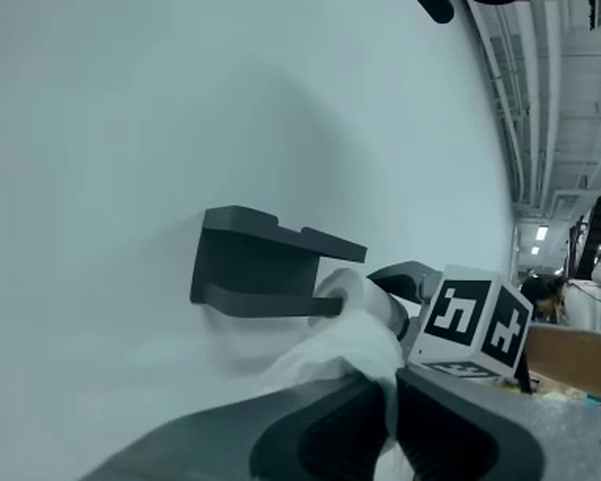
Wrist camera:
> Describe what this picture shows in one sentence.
A gripper in the foreground is at a roll of white paper-like material by a dark grey bracket on a pale surface, with a cube bearing black-and-white markers beside it and a room with ceiling pipes in the background.
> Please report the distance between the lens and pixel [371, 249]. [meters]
Roughly 0.447 m from the viewpoint.
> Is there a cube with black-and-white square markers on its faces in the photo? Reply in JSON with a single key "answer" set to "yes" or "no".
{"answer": "yes"}
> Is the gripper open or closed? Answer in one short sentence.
The gripper looks nearly closed, with white material at its fingers.
